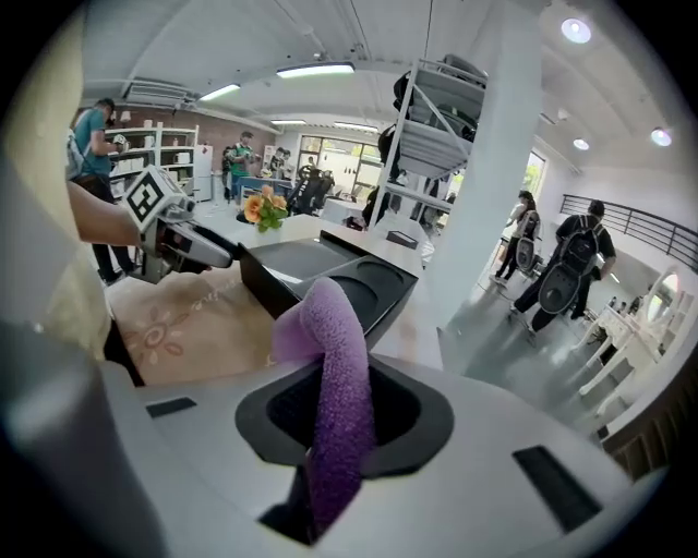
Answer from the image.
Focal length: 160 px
- range to point <372, 402>: 78 mm
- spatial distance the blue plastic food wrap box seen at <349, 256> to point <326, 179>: not in the image
- the box seen at <326, 273> camera range: 236 mm
- depth at point <404, 266>: 536 mm
- point <211, 315>–the cloth seen at <334, 371> distance: 235 mm
